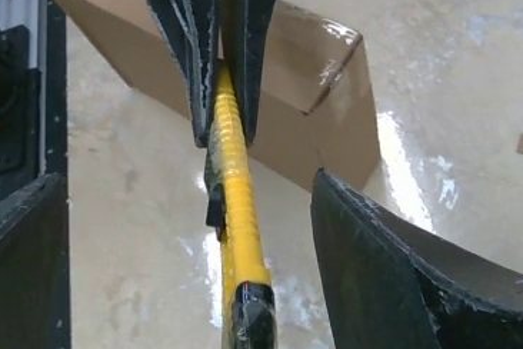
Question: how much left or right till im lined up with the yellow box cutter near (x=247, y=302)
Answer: 1.5 cm to the right

